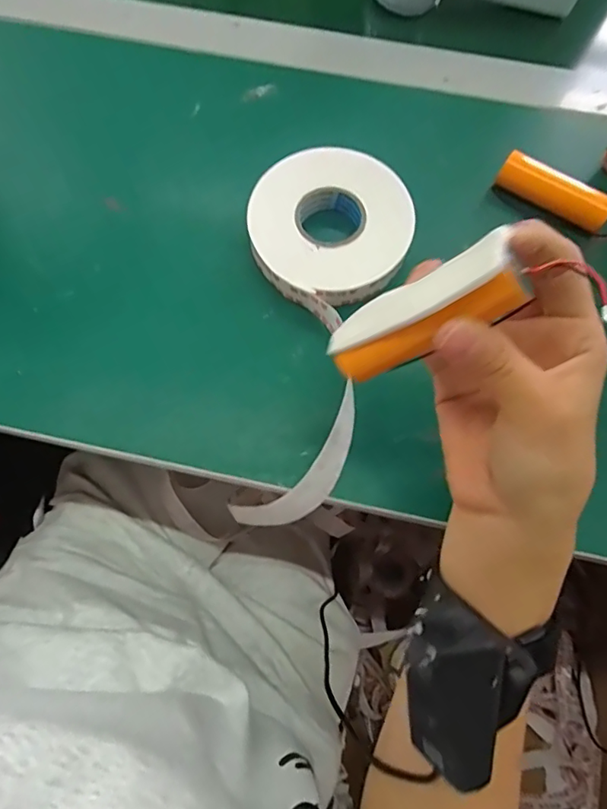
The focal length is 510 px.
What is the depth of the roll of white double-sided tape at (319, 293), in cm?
30.7
